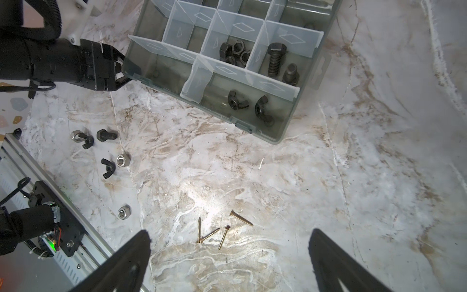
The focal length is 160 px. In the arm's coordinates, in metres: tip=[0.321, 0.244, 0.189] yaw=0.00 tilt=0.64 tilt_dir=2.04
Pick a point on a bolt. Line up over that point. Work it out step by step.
Bolt: at (276, 49)
Where the gripper would land: (264, 189)
Error right in the picture ≈ 0.027 m
Error up in the picture ≈ 0.190 m
Picture right, in the arm's axes = (cos(yaw), sin(yaw)) = (cos(0.00), sin(0.00)) = (1.000, 0.000)
Picture up, in the arm's axes = (-sin(yaw), cos(yaw)) = (0.000, 1.000)
Move = error right × picture right + error up × picture up = 0.027 × (1.000, 0.000) + 0.190 × (0.000, 1.000) = (0.027, 0.190) m
Target = tip + move = (0.321, 0.244) + (0.027, 0.190) = (0.348, 0.434) m
Distance to move = √(0.027² + 0.190²) = 0.192 m
Lined up already (within 0.02 m)? 0.192 ≥ 0.02, so no
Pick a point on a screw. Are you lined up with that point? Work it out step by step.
Screw: at (227, 227)
Where the gripper would land: (264, 189)
Error right in the picture ≈ -0.060 m
Error up in the picture ≈ -0.060 m
Picture right, in the arm's axes = (cos(yaw), sin(yaw)) = (cos(0.00), sin(0.00)) = (1.000, 0.000)
Picture up, in the arm's axes = (-sin(yaw), cos(yaw)) = (0.000, 1.000)
Move = error right × picture right + error up × picture up = -0.060 × (1.000, 0.000) + (-0.060) × (0.000, 1.000) = (-0.060, -0.060) m
Target = tip + move = (0.321, 0.244) + (-0.060, -0.060) = (0.261, 0.184) m
Distance to move = √((-0.060)² + (-0.060)²) = 0.085 m
Lined up (within 0.02 m)? 0.085 ≥ 0.02, so no
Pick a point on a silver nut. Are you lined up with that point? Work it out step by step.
Silver nut: at (124, 213)
Where the gripper would land: (264, 189)
Error right in the picture ≈ -0.275 m
Error up in the picture ≈ -0.054 m
Picture right, in the arm's axes = (cos(yaw), sin(yaw)) = (cos(0.00), sin(0.00)) = (1.000, 0.000)
Picture up, in the arm's axes = (-sin(yaw), cos(yaw)) = (0.000, 1.000)
Move = error right × picture right + error up × picture up = -0.275 × (1.000, 0.000) + (-0.054) × (0.000, 1.000) = (-0.275, -0.054) m
Target = tip + move = (0.321, 0.244) + (-0.275, -0.054) = (0.046, 0.190) m
Distance to move = √((-0.275)² + (-0.054)²) = 0.280 m
Lined up (within 0.02 m)? 0.280 ≥ 0.02, so no
